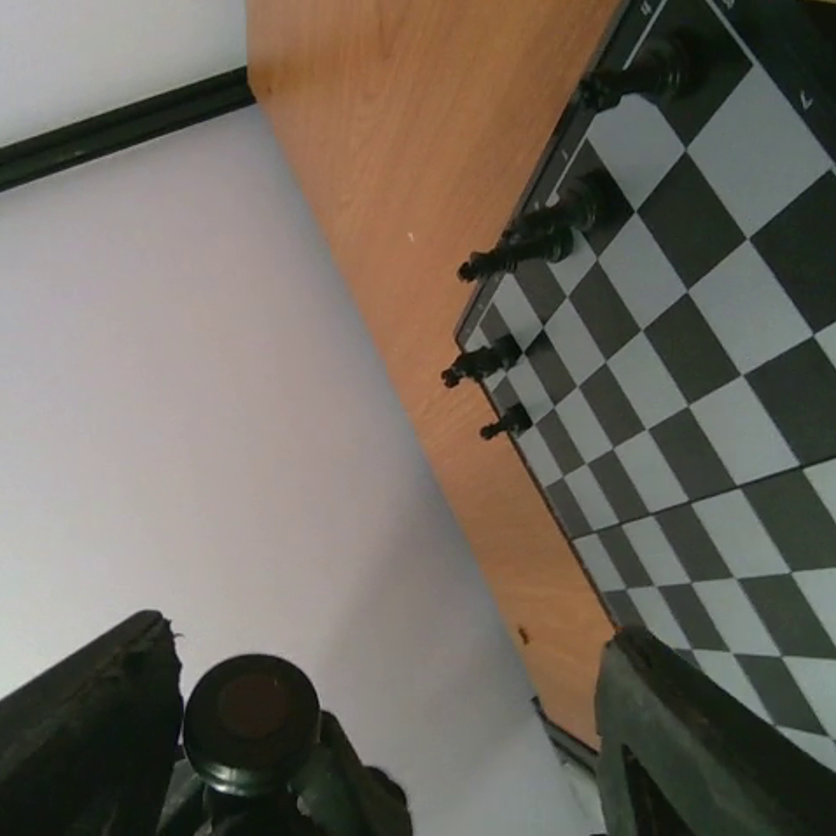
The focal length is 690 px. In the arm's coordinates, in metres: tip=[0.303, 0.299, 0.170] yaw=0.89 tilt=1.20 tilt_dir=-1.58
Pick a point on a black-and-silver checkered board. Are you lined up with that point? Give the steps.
Black-and-silver checkered board: pixel (737, 347)
Going straight down, the gripper lands at: (396, 646)
Error right in the picture ≈ -0.042 m (measured in the arm's xy plane; from this camera angle, the point appears right of the landing spot)
Error up in the picture ≈ -0.079 m (measured in the arm's xy plane; from this camera angle, the point appears above the landing spot)
Picture right, in the arm's axes = (cos(yaw), sin(yaw)) = (cos(0.89), sin(0.89)) = (0.629, 0.777)
Picture up, in the arm's axes = (-sin(yaw), cos(yaw)) = (-0.777, 0.629)
Move = error right × picture right + error up × picture up = -0.042 × (0.629, 0.777) + (-0.079) × (-0.777, 0.629) = (0.035, -0.082) m
Goal = tip + move = (0.303, 0.299) + (0.035, -0.082) = (0.338, 0.217) m
Length of the move = √(0.035² + (-0.082)²) = 0.089 m
Lined up (within 0.02 m)? 0.089 ≥ 0.02, so no
